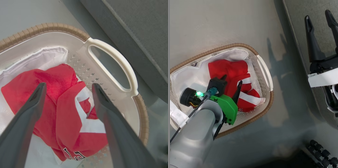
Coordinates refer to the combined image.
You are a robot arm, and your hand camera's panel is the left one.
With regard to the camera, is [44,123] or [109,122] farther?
[44,123]

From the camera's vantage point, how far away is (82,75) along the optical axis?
0.244 metres

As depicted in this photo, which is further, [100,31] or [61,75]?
[100,31]

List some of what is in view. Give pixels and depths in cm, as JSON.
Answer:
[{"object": "crumpled red white-trimmed jersey", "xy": [61, 112], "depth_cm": 15.6}]

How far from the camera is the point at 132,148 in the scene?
64 millimetres

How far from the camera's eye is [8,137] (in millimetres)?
54

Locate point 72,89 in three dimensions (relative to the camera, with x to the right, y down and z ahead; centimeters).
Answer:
(-1.7, 0.9, 17.4)

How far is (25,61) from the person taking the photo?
197 mm

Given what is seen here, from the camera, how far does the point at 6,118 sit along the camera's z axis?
200 mm

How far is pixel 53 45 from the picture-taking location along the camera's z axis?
21.2cm

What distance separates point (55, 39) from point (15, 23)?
0.210 metres

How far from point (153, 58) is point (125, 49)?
0.242 feet

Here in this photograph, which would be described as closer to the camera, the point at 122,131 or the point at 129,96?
the point at 122,131

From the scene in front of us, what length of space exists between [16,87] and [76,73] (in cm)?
13.0

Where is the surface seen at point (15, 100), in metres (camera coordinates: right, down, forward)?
(-0.097, 0.023, 0.148)

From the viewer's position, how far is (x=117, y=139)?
0.070m

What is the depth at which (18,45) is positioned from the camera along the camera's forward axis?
6.73 inches

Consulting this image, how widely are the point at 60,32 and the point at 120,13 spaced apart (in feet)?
0.533
